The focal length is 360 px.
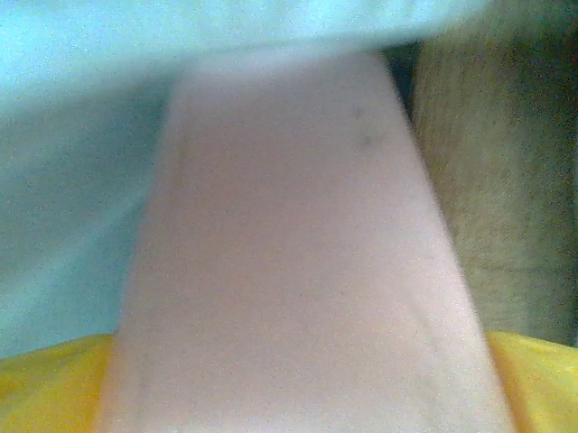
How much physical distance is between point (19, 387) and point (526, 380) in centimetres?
10.0

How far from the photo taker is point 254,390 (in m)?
0.08

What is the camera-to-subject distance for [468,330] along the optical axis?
0.09 metres

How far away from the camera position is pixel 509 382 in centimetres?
7.8

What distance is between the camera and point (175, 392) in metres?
0.08

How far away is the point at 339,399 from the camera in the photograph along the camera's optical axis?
0.08 meters

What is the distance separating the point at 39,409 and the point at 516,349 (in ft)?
0.32

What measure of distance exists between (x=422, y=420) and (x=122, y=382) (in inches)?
2.66

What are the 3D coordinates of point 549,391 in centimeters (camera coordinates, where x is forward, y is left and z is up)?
(6.6, -4.9, -3.2)

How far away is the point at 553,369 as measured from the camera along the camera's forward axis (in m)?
0.07

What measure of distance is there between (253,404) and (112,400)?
0.104 feet

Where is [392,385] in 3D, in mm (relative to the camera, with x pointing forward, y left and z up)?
(80, -23, -37)

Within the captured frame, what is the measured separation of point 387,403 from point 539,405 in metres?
0.03

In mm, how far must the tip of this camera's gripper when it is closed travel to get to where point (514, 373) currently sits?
50

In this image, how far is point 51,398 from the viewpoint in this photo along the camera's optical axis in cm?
6.8

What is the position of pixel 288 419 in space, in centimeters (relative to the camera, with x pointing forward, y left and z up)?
(7.6, 0.0, -4.3)

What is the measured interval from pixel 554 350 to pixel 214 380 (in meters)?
0.07

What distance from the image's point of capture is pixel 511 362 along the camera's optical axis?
7.7cm

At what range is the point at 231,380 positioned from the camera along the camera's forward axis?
0.08 meters

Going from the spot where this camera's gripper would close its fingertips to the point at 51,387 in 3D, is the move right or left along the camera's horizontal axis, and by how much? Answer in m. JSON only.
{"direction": "left", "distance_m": 0.047}

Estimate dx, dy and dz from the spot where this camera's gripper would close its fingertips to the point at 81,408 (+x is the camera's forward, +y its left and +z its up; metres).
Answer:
(-0.016, 0.047, -0.007)
